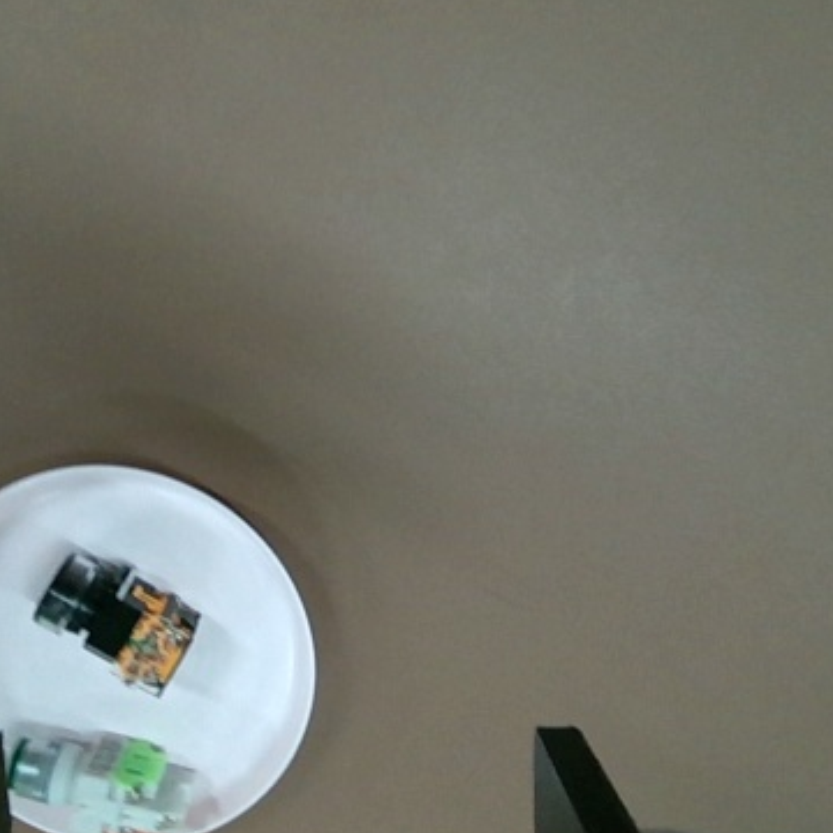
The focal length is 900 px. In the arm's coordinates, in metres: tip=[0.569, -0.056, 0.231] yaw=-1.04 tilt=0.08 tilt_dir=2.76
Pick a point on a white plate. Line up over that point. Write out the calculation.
White plate: pixel (227, 718)
Going straight down, the gripper lands at: (334, 465)
Error right in the image ≈ -0.051 m
Error up in the image ≈ -0.121 m
Image right, in the arm's axes = (cos(yaw), sin(yaw)) = (cos(-1.04), sin(-1.04)) = (0.506, -0.862)
Image up, in the arm's axes = (-sin(yaw), cos(yaw)) = (0.862, 0.506)
Move = error right × image right + error up × image up = -0.051 × (0.506, -0.862) + (-0.121) × (0.862, 0.506) = (-0.130, -0.017) m
New position = tip + move = (0.569, -0.056) + (-0.130, -0.017) = (0.439, -0.073) m
Length of the move = √((-0.130)² + (-0.017)²) = 0.131 m
Lined up before the move (within 0.02 m)? 0.131 ≥ 0.02, so no
